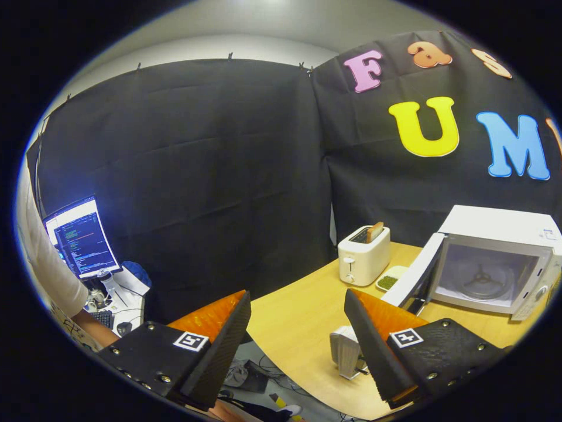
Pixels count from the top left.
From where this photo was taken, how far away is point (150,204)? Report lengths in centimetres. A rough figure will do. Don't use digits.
sixty-eight centimetres
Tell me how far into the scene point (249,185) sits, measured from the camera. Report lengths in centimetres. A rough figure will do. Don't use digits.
eighty-nine centimetres
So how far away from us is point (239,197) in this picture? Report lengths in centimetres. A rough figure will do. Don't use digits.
eighty-seven centimetres
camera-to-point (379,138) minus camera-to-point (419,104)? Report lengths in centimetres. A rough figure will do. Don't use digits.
twenty-five centimetres
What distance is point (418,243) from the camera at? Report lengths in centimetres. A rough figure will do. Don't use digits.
seventy-three centimetres
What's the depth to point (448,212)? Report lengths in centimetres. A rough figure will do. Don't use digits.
fifty-eight centimetres
